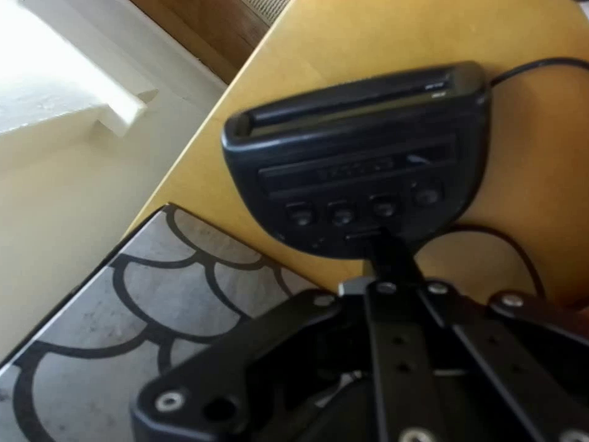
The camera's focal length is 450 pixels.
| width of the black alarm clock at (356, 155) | 56 millimetres |
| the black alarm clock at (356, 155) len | 87 millimetres |
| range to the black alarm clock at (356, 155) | 154 millimetres |
